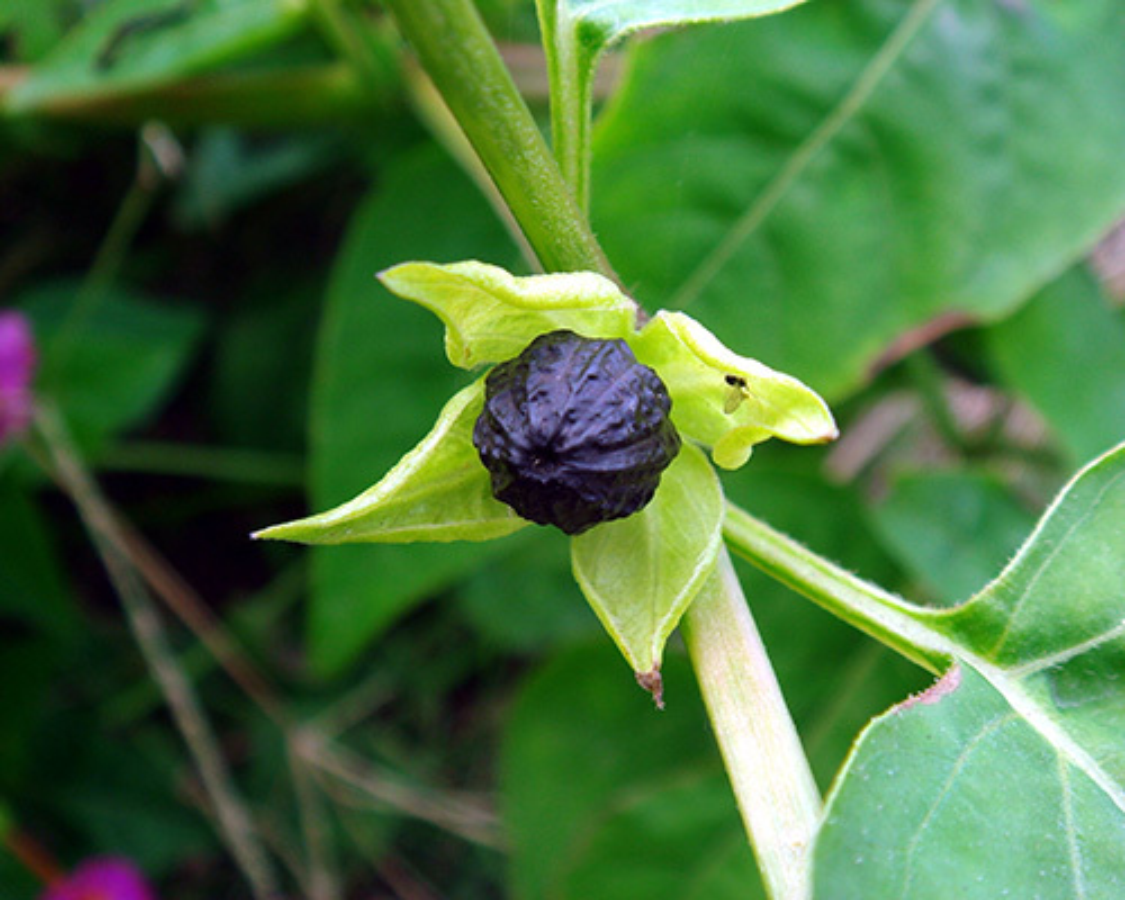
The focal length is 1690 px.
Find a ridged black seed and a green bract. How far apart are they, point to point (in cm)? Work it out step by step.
Ridged black seed: at (574, 430), depth ≈ 6.6 cm
Green bract: at (608, 552), depth ≈ 7.0 cm
Difference in the image plane ≈ 0.5 cm
Depth difference = 7.0 - 6.6 = 0.4 cm
Straight-line distance = sqrt(difference in the image plane^2 + depth difference^2) = sqrt(0.5^2 + 0.4^2) = 0.6 cm
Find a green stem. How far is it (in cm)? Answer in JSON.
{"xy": [835, 588], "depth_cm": 7.1}
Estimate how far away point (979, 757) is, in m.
0.068
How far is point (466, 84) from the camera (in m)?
0.066
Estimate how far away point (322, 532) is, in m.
0.064
